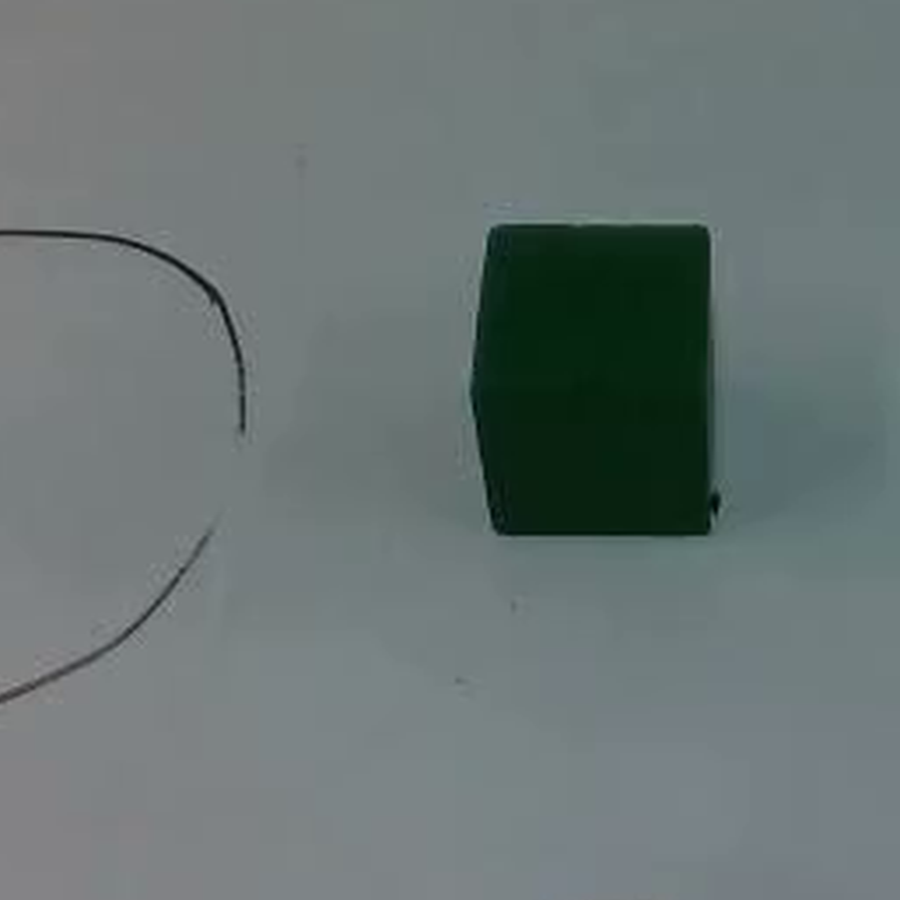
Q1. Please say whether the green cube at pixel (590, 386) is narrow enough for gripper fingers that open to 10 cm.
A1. Yes.

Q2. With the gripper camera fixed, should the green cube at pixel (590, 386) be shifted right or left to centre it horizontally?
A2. Left.

